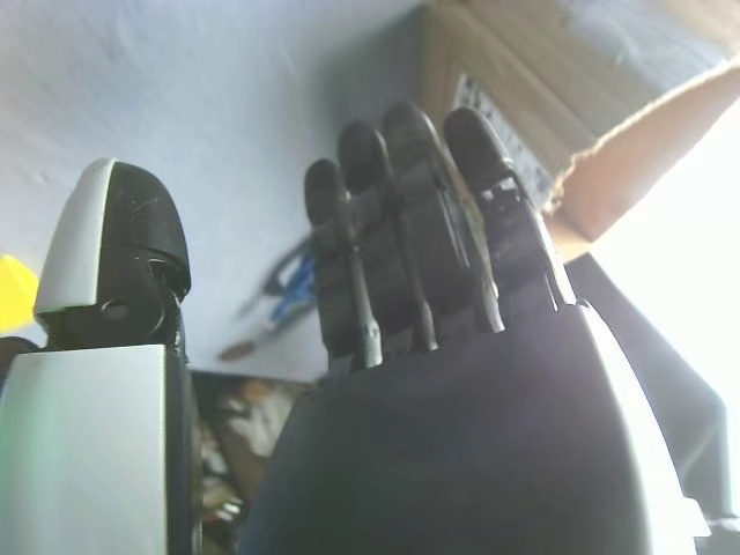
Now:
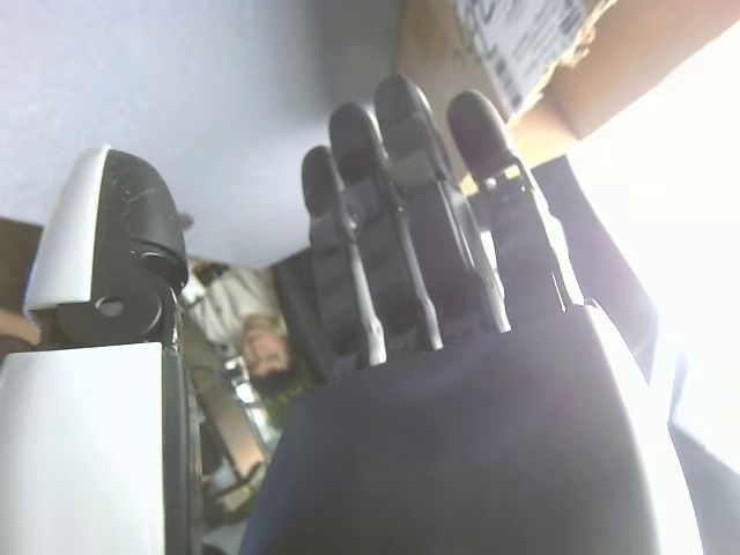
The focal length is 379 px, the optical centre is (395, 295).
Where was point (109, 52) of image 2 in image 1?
[203, 239]
